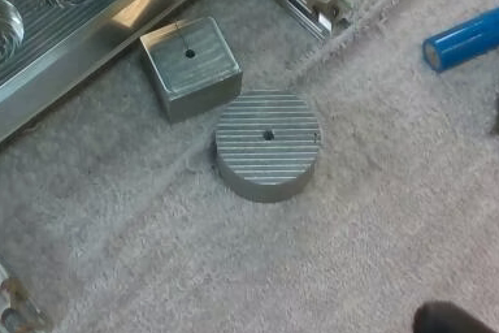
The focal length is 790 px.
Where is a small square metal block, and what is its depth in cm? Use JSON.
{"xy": [186, 68], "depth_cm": 39.0}
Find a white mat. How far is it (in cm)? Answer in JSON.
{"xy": [126, 295], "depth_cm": 37.5}
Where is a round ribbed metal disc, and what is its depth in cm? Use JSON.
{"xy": [267, 139], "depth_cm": 37.4}
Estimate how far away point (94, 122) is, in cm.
41.4
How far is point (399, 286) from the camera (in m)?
0.368
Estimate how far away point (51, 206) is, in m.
0.397
